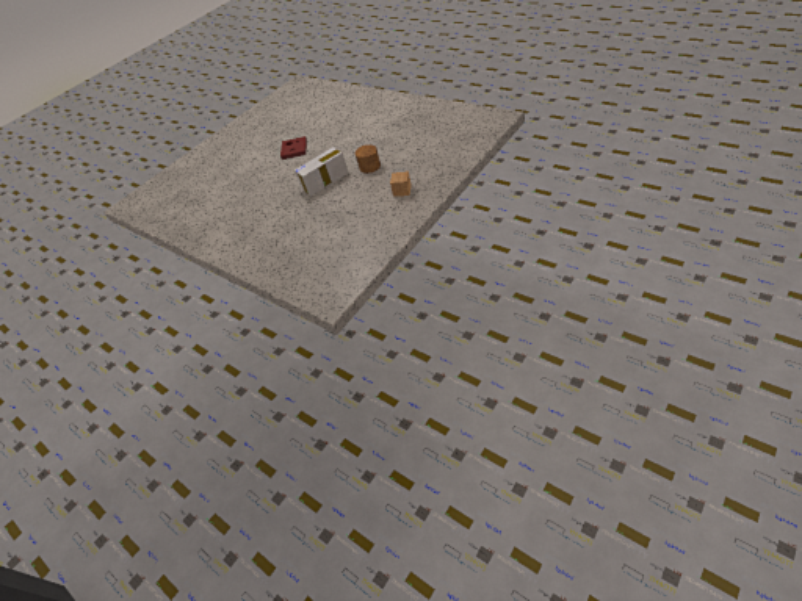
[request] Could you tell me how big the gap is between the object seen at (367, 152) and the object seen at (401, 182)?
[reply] 84 mm
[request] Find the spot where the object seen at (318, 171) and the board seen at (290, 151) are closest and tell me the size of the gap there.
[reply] 123 mm
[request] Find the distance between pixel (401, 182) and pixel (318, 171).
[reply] 201 mm
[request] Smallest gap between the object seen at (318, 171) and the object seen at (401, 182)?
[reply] 138 mm
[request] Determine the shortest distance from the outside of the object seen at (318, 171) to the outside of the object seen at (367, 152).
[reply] 26 mm
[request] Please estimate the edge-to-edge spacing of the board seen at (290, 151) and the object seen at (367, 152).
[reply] 172 mm
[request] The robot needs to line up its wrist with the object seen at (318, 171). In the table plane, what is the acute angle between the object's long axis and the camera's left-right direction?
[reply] 40°
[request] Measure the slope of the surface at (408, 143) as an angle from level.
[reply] 0°
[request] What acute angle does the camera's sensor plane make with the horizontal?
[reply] 42°
